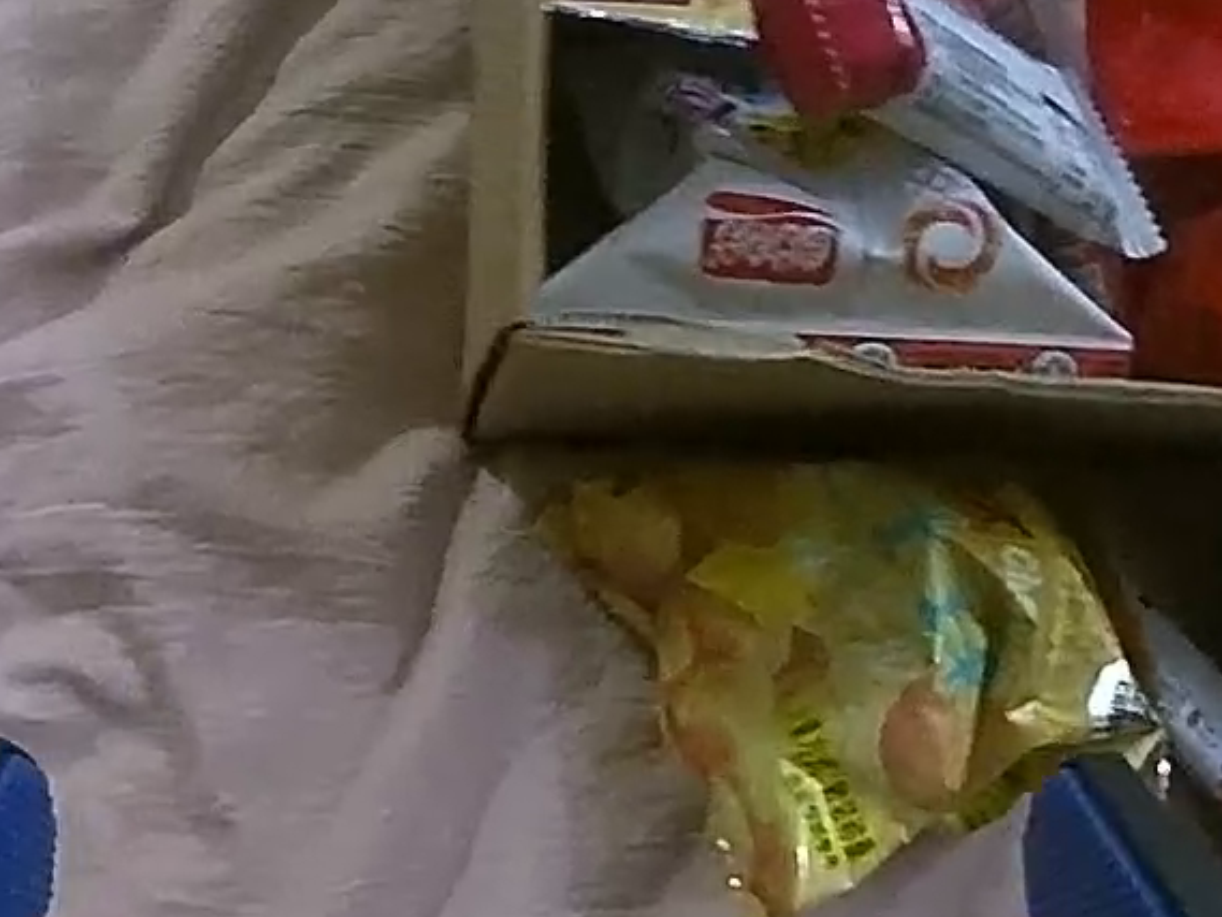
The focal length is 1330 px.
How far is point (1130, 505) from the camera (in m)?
0.245
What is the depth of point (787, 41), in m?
0.183
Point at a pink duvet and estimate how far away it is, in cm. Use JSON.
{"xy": [99, 228], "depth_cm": 26.0}
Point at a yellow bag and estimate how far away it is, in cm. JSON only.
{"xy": [851, 668], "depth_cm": 18.9}
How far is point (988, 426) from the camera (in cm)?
20.1
